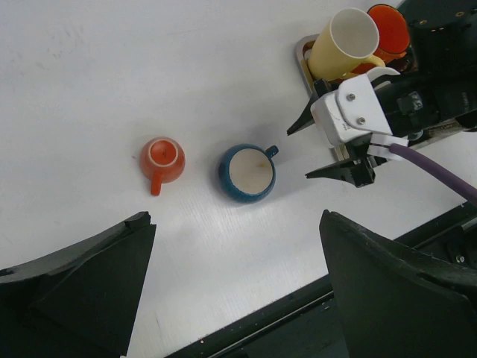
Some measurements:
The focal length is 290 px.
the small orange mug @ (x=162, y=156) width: 6.1 cm
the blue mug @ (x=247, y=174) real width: 7.8 cm
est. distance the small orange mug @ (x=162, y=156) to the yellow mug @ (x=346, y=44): 34.4 cm
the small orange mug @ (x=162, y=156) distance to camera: 37.4 cm
